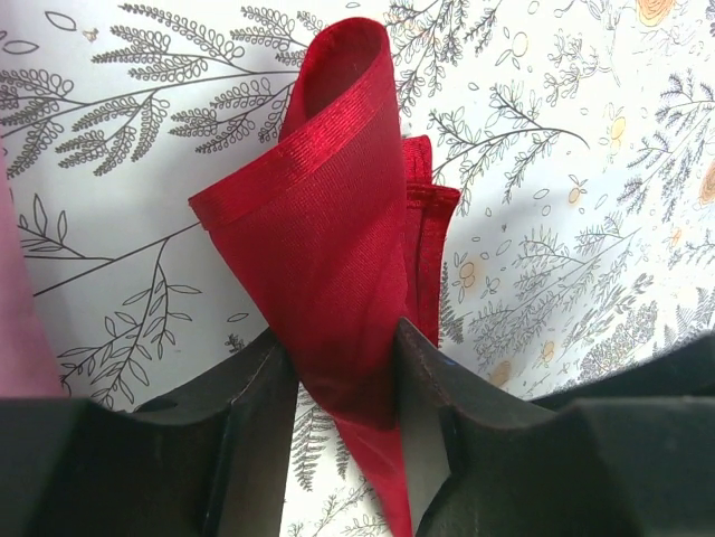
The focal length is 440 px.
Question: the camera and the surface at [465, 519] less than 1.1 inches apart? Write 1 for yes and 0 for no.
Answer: 0

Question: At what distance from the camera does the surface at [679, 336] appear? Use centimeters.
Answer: 40 centimeters

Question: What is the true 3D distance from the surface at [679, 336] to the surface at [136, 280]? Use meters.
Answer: 0.46 meters

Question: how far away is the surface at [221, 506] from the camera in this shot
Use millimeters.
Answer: 64 millimeters

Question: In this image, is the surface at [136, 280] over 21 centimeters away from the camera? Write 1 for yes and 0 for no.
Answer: 0

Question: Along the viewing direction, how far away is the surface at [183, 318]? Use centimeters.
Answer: 13 centimeters

